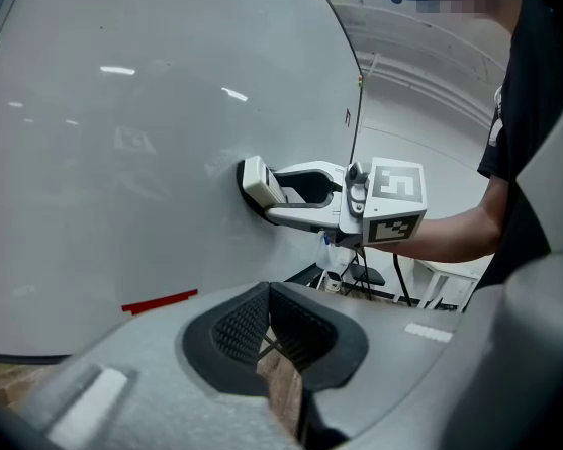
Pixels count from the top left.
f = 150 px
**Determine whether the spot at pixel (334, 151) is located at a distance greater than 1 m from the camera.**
no

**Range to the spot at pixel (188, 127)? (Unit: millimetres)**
Estimated at 126 mm.

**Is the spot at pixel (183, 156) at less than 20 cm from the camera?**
yes

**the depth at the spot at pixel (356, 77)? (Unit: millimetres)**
Around 452 mm.

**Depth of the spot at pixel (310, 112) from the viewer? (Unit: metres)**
The camera is 0.282 m from the spot at pixel (310, 112).

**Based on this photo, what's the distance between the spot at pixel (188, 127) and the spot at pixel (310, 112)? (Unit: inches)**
Roughly 10.6 in.

